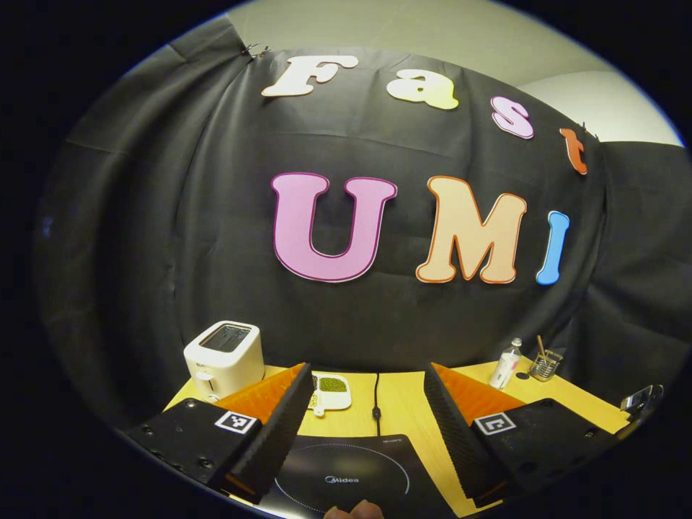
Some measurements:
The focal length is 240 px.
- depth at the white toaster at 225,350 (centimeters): 36.3
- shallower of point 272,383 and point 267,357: point 272,383
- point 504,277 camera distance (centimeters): 55.5
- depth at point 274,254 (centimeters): 54.8
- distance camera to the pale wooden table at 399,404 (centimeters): 44.0
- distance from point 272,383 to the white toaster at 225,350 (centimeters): 33.8
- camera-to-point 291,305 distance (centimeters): 56.5
